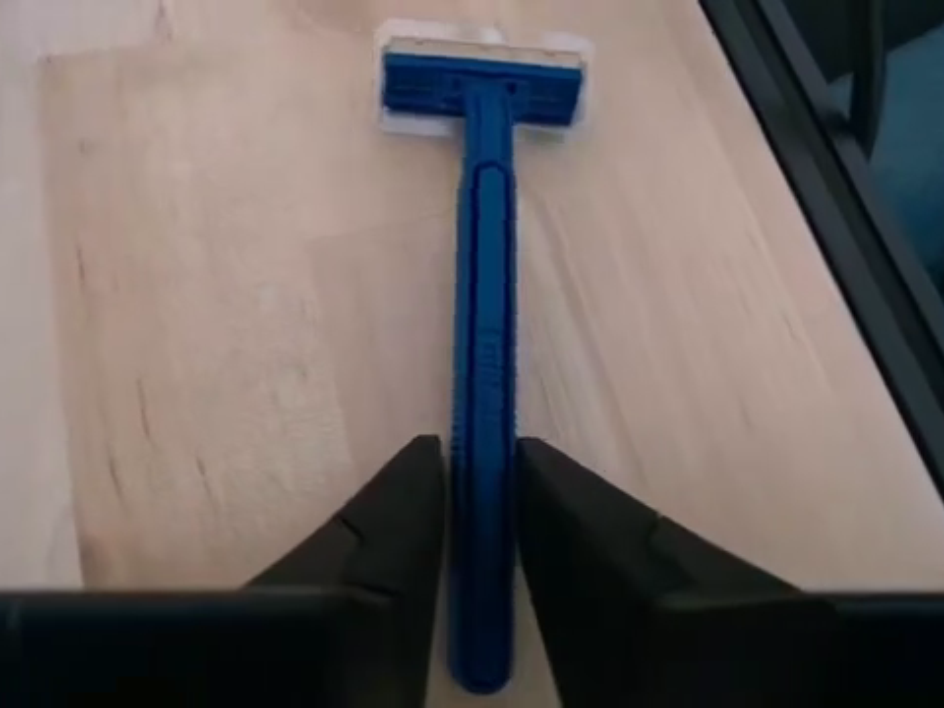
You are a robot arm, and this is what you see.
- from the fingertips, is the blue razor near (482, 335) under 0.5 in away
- no
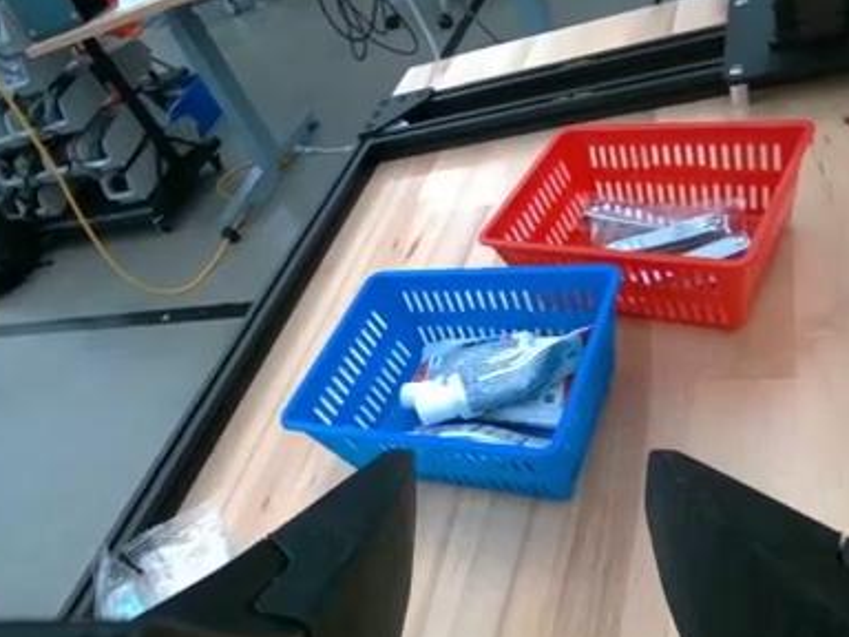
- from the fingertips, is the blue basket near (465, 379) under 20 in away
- yes
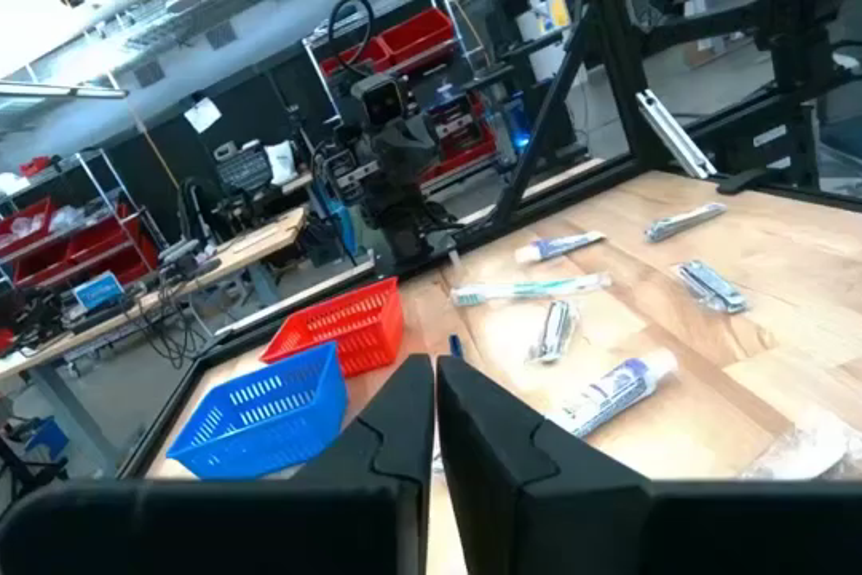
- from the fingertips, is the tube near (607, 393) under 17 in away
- yes
